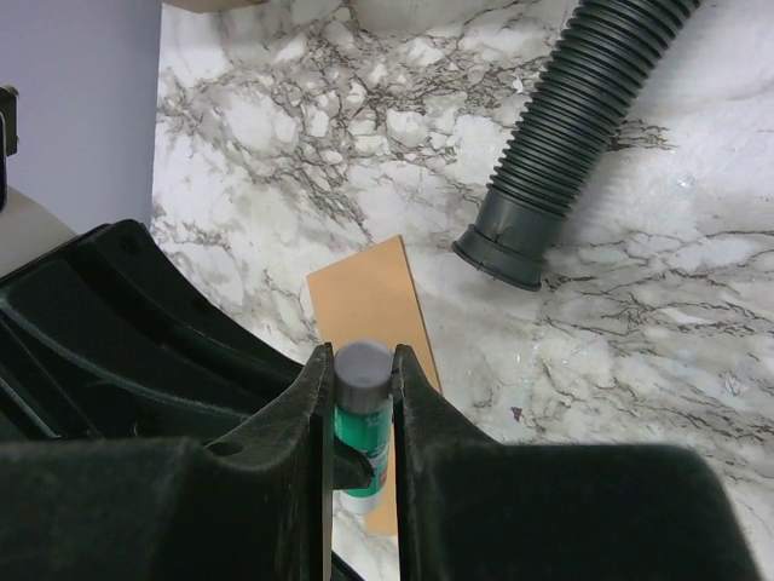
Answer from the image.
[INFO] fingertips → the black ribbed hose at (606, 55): 17 cm
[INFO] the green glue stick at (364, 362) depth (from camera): 14 cm
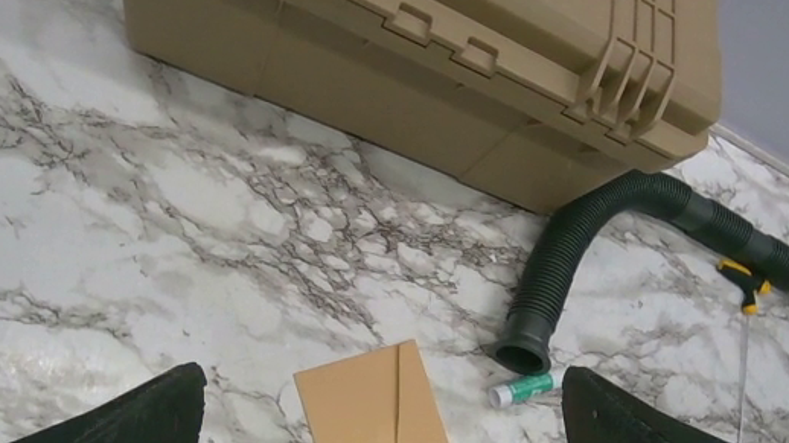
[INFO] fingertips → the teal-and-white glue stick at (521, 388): 40 cm
